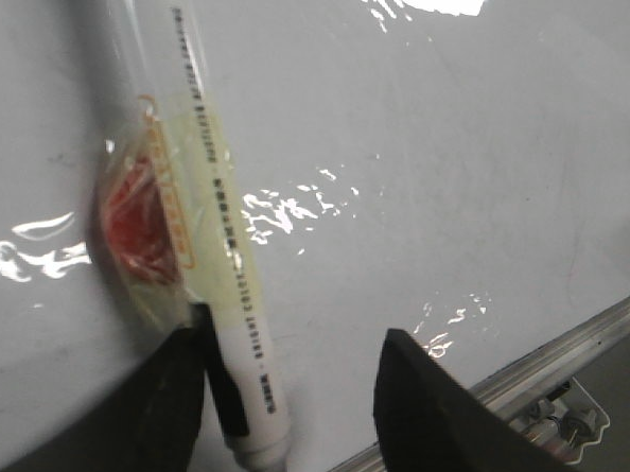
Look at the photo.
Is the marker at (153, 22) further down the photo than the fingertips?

No.

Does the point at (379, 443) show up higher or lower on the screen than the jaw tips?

Lower.

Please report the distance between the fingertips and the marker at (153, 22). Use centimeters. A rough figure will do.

Approximately 8 cm.

